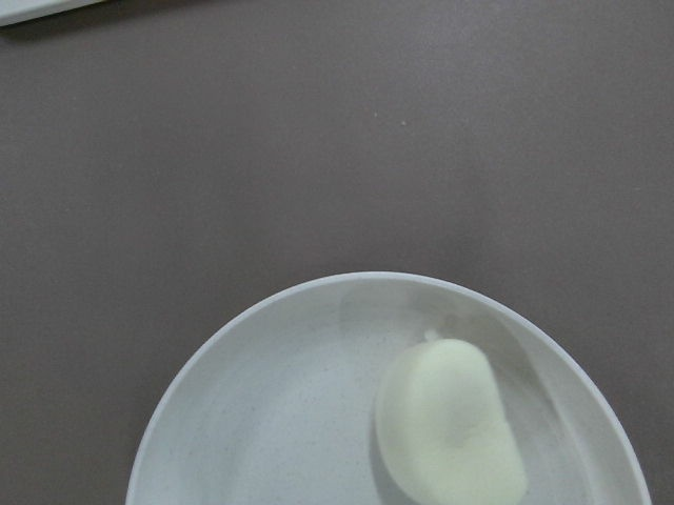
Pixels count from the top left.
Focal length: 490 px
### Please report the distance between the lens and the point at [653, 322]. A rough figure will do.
21 centimetres

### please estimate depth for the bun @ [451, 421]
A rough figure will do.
20 centimetres

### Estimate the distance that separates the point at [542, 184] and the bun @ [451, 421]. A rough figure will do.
11 centimetres

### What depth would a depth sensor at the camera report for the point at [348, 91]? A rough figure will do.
25 centimetres

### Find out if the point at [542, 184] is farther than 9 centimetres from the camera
yes

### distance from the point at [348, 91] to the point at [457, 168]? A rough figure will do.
7 centimetres

